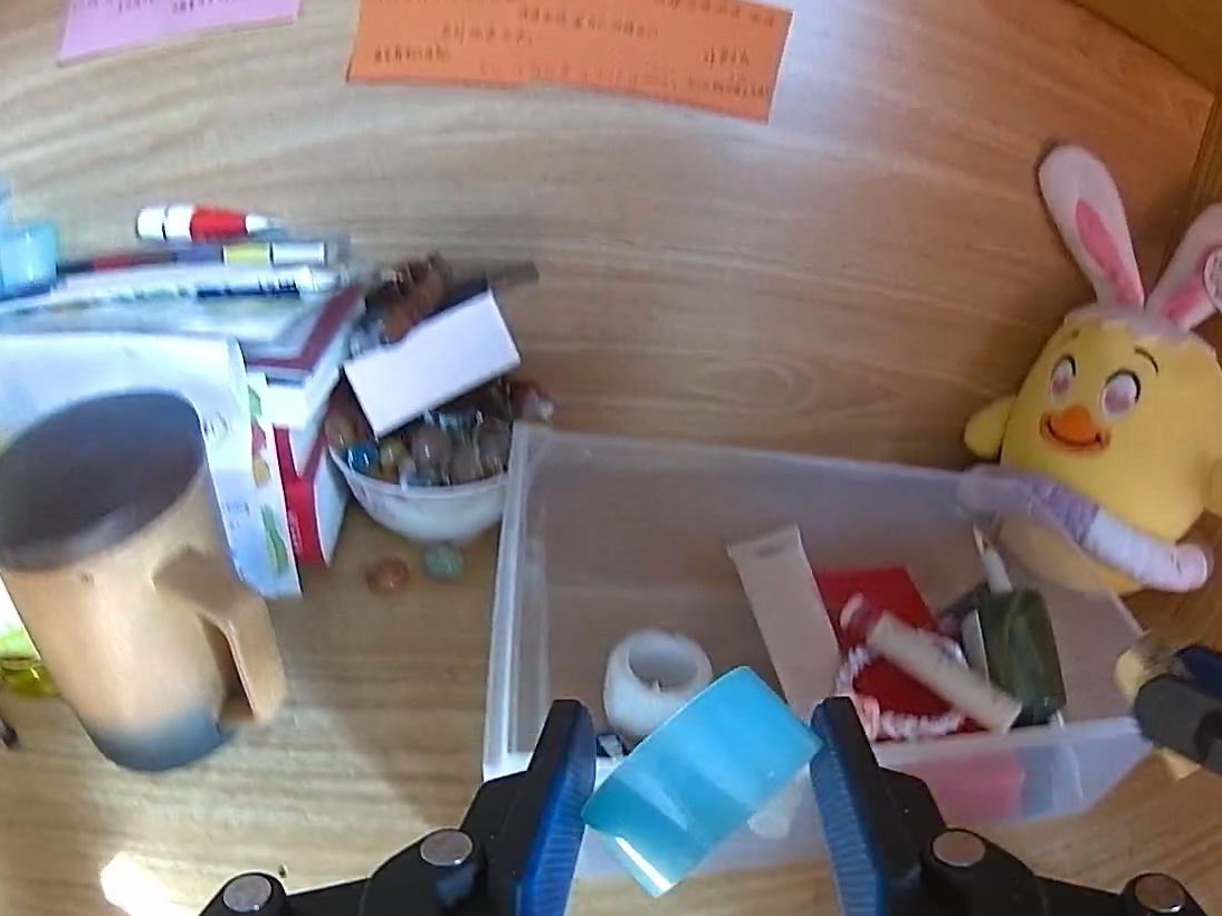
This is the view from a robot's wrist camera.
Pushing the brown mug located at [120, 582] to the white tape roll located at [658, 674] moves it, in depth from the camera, farther
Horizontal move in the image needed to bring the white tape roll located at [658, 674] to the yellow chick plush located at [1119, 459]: right.
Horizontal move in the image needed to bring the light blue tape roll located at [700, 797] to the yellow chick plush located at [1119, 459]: right.
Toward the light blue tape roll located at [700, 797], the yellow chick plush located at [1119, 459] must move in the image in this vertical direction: down.
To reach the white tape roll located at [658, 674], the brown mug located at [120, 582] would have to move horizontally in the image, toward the right.
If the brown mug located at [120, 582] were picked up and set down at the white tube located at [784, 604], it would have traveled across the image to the right.
